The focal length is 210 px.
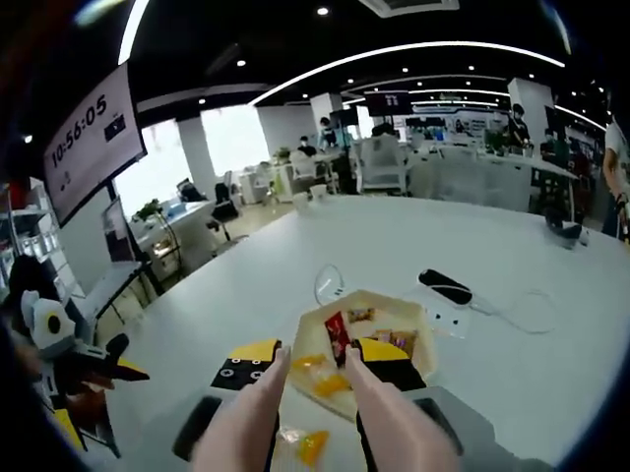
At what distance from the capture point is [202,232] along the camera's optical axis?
229.6 cm

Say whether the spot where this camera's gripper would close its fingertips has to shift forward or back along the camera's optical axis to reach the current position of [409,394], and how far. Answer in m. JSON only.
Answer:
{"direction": "back", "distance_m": 0.073}

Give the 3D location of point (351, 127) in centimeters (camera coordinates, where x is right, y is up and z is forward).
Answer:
(60.9, 214.8, 339.2)

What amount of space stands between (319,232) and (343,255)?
0.574ft

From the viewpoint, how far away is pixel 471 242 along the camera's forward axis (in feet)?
1.444

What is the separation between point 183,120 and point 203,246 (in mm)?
3421

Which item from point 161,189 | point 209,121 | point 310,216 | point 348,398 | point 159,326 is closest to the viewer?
point 348,398

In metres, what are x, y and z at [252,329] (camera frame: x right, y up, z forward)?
(-0.125, -0.163, 0.356)

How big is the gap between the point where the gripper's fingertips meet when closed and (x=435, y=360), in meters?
0.177

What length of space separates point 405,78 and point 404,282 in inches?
229.42

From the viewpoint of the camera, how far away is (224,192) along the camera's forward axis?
7.214 ft

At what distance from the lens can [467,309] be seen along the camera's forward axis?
280mm

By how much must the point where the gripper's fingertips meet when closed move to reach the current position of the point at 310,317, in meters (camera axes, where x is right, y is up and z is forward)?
(-0.025, -0.065, 0.200)

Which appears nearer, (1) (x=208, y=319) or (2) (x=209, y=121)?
(1) (x=208, y=319)

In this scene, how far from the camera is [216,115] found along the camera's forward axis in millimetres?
3939

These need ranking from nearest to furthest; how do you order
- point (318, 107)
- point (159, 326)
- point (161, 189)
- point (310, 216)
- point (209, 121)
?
point (159, 326)
point (310, 216)
point (161, 189)
point (209, 121)
point (318, 107)

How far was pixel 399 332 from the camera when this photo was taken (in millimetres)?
277

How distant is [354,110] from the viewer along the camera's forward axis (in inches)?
120.09

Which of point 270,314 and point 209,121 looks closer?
point 270,314

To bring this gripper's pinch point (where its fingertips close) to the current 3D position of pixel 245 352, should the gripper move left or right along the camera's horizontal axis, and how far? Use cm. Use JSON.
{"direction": "left", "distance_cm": 4.5}

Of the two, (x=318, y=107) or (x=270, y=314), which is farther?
(x=318, y=107)

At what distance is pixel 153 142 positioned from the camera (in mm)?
2973

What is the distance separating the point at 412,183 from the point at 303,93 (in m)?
4.990

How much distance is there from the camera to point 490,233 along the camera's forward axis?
44.8 cm

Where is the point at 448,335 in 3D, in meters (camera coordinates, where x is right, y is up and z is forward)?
(0.199, -0.142, 0.253)

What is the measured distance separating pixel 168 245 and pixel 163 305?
3711mm

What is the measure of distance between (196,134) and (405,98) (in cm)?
433.2
